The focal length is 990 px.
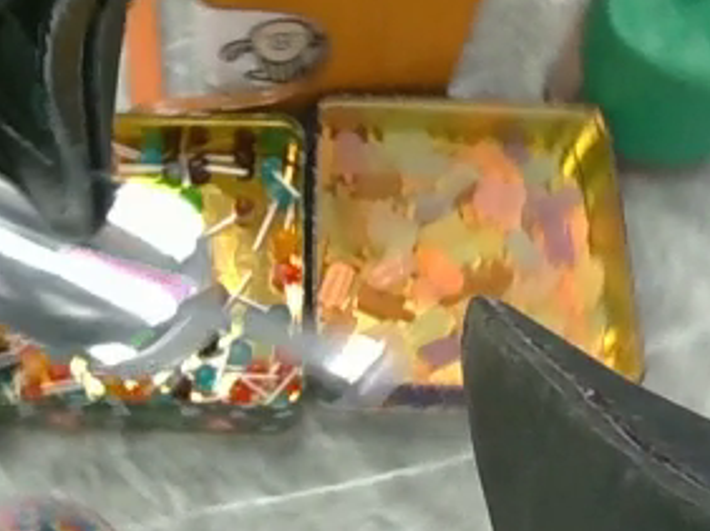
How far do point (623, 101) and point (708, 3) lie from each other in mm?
67

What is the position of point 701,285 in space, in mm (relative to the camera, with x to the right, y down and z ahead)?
(201, 11, 607)

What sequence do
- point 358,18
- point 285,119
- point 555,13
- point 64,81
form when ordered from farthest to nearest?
1. point 555,13
2. point 285,119
3. point 358,18
4. point 64,81

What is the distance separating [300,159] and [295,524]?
202mm

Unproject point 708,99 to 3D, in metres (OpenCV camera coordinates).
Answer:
(0.185, -0.089, 0.541)

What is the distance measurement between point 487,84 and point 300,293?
195mm

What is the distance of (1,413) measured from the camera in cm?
50.9

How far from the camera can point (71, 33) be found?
264 millimetres

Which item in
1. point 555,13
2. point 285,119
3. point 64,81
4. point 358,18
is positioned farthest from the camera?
point 555,13

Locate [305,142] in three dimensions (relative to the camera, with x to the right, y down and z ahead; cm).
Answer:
(-2.9, -7.2, 57.1)

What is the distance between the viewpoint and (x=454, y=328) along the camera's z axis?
56.4cm

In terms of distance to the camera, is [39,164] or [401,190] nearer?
[39,164]

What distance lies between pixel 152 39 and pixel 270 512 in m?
0.293

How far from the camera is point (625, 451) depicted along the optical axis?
93 millimetres

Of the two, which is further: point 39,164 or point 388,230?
point 388,230

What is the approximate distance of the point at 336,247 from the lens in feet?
1.886

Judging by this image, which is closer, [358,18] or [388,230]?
[358,18]

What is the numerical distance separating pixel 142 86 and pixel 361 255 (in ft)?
0.550

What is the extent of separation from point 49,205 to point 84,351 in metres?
0.048

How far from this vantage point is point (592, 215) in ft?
1.952

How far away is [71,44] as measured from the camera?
0.882ft

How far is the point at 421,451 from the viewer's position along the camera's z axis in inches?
21.58

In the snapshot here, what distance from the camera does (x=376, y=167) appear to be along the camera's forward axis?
59.8 centimetres
